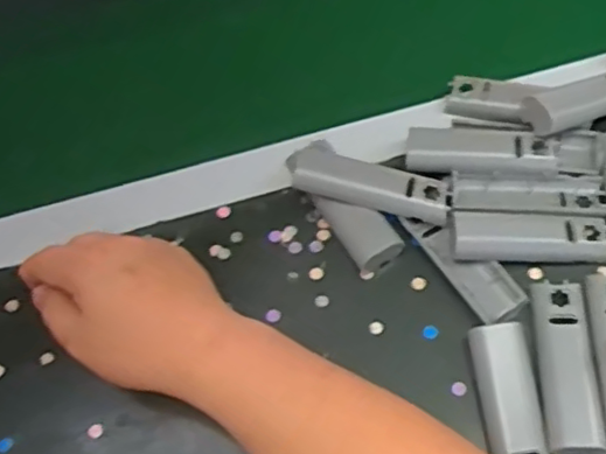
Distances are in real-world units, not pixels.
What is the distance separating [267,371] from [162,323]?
6.4cm

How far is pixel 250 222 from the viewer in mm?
496

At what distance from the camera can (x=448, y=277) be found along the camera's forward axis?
455mm

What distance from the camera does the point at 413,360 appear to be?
1.444ft

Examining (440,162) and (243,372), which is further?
(440,162)

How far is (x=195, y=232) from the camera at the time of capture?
19.60 inches

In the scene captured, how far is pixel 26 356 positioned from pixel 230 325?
0.148m

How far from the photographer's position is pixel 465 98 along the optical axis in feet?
1.680

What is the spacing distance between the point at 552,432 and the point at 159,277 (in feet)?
0.783

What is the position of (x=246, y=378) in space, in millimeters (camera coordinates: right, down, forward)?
(-28, 79, 383)

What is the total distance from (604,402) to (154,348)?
25.4cm

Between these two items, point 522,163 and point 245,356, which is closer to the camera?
point 245,356

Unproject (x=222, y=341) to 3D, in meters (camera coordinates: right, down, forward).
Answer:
(-0.043, 0.062, 0.397)

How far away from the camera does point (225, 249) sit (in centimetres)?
48.7

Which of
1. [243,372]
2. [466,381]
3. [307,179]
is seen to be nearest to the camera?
[243,372]

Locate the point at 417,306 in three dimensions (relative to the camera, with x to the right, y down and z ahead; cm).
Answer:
(7.4, 5.1, 45.5)

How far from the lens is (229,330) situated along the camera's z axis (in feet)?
1.313

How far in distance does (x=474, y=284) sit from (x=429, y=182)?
0.241ft

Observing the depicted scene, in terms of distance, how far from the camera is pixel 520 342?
0.415 metres

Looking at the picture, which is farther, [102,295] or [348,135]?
[348,135]

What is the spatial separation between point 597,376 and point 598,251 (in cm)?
8.4

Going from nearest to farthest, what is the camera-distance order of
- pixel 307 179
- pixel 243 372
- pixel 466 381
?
pixel 243 372, pixel 466 381, pixel 307 179

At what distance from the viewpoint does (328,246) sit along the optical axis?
479 mm
